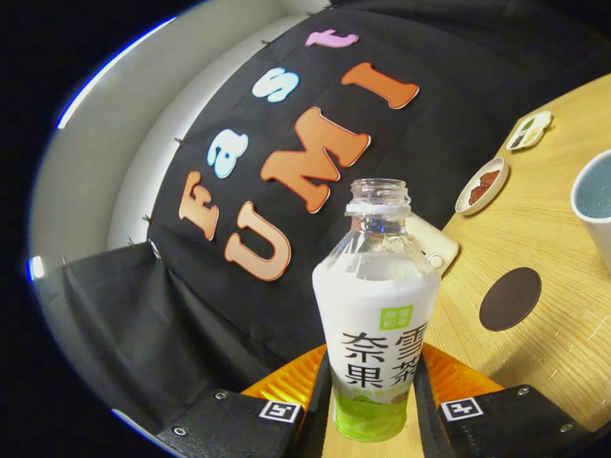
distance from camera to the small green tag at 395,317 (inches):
3.2
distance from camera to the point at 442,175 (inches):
25.4
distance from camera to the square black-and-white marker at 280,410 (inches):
2.6
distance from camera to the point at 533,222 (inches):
9.3
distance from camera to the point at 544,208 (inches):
8.8
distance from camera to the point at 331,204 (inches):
30.9
